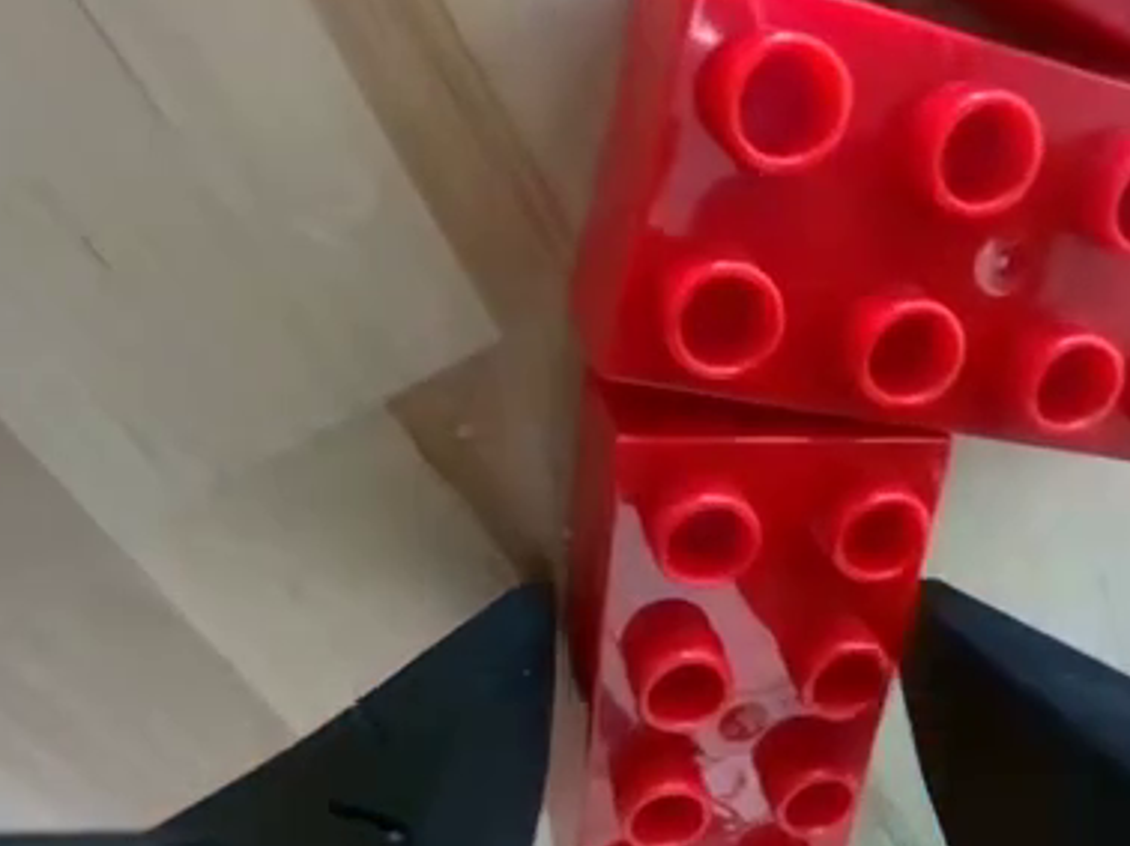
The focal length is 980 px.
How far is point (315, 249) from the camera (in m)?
0.088
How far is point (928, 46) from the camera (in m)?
0.072
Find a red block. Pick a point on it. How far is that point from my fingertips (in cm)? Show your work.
Where the fingertips would meet: at (753, 638), depth ≈ 10.9 cm
Red block: at (940, 234), depth ≈ 7.8 cm
Forward = object depth − fingertip depth = 7.8 − 10.9 = -3.1 cm
Right of the fingertips ≈ 1.2 cm
Down from the fingertips ≈ -3.7 cm
Straight-line distance = √(forward² + right² + down²) = √((-3.1)² + 1.2² + (-3.7)²) = 5.0 cm
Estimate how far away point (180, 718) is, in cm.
10.7
